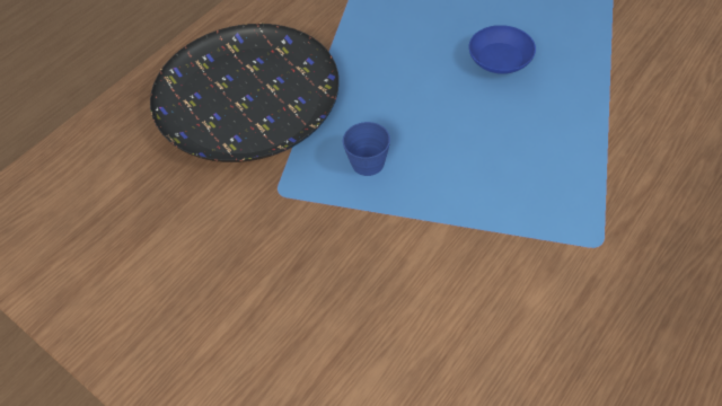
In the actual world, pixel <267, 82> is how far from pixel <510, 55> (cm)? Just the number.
33.4
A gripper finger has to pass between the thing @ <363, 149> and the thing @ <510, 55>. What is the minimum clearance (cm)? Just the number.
17.9
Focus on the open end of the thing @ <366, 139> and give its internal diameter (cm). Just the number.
5.4
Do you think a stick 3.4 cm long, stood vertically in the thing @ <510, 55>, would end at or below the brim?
no
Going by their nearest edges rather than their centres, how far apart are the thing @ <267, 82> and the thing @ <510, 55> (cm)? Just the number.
17.9
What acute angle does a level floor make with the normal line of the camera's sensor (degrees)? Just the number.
55
